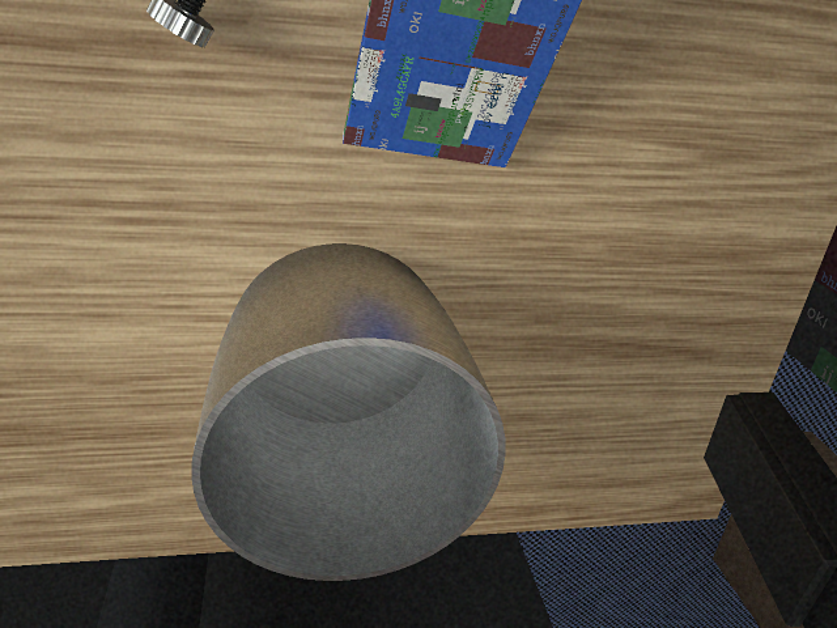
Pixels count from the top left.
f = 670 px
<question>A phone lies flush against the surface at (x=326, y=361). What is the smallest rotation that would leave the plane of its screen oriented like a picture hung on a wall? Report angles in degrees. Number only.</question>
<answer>90</answer>
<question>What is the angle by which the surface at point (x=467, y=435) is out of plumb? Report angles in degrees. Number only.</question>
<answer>2</answer>
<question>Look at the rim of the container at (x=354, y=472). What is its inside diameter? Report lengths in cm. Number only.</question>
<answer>11.7</answer>
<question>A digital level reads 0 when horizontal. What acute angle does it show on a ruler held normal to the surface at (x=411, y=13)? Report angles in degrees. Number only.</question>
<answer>65</answer>
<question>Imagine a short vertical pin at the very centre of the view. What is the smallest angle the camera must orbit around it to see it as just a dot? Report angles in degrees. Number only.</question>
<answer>30</answer>
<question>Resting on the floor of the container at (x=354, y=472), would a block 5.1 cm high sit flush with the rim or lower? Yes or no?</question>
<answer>Yes</answer>
